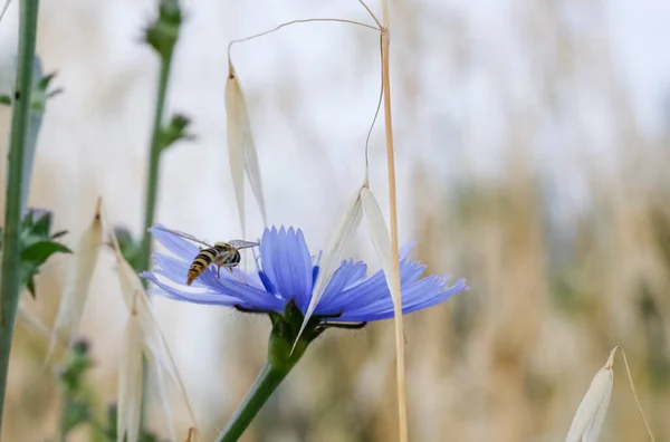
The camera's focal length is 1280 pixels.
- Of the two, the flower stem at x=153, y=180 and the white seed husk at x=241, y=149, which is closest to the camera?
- It's the white seed husk.
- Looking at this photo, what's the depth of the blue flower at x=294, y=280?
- The blue flower at x=294, y=280 sits about 14.1 centimeters away.
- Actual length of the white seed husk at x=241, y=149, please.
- Approximately 2.0 centimeters.
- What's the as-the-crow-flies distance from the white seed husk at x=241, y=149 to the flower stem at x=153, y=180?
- Roughly 5.4 centimeters.
